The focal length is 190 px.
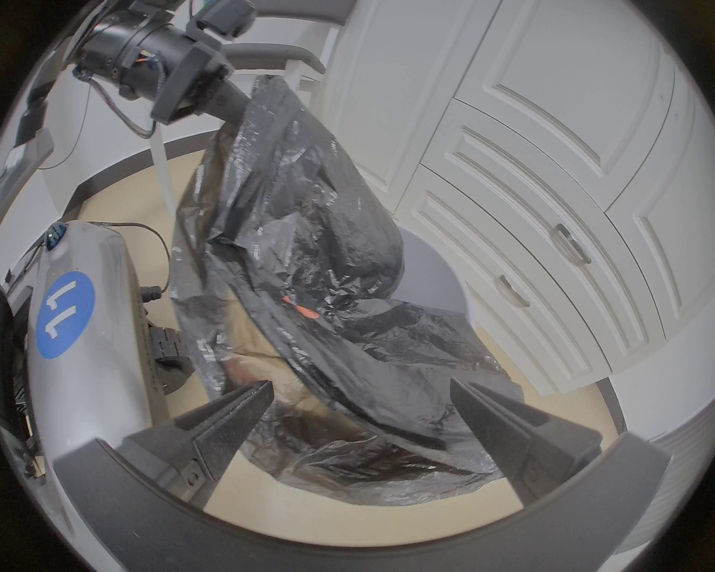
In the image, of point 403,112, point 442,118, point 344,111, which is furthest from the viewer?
point 344,111

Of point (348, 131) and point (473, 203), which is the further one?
point (348, 131)

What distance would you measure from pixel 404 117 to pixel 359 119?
0.535 feet

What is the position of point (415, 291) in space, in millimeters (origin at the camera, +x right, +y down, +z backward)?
(91, 9, -296)

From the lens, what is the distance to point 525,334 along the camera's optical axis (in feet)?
1.38

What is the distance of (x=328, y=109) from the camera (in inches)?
20.84

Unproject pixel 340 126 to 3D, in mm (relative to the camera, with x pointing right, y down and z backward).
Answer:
(-61, -541, -539)

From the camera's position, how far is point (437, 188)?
1.446 feet

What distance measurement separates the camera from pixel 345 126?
1.719 ft

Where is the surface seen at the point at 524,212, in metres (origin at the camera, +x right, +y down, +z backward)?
(0.355, -0.158, -0.318)

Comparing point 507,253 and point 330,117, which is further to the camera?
point 330,117

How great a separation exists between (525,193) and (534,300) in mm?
256

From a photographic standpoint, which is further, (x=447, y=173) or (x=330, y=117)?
(x=330, y=117)

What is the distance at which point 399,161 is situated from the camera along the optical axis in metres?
0.47

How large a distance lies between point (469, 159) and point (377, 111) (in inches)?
11.73

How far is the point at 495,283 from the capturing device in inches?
17.36

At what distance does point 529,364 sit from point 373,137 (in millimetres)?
827

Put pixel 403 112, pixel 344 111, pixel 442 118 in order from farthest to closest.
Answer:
pixel 344 111 → pixel 403 112 → pixel 442 118

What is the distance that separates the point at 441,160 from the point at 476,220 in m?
0.17

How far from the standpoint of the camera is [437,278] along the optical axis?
0.875 feet

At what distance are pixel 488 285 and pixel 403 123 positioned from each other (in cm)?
48.4

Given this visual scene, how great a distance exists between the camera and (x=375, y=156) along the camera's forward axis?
0.52 m

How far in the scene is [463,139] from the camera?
0.33m
